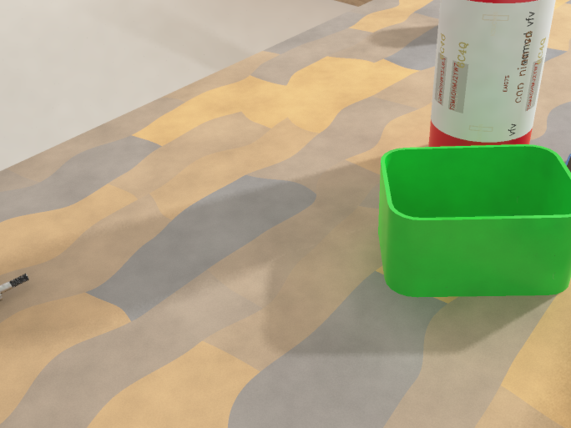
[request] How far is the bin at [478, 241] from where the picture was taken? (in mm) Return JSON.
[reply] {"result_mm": 415}
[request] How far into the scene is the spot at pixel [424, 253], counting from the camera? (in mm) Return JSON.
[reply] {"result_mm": 422}
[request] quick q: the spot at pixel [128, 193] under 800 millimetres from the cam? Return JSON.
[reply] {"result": true}
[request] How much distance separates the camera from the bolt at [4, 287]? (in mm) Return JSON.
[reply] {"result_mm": 462}
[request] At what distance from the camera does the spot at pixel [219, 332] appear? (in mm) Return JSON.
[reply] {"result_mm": 425}
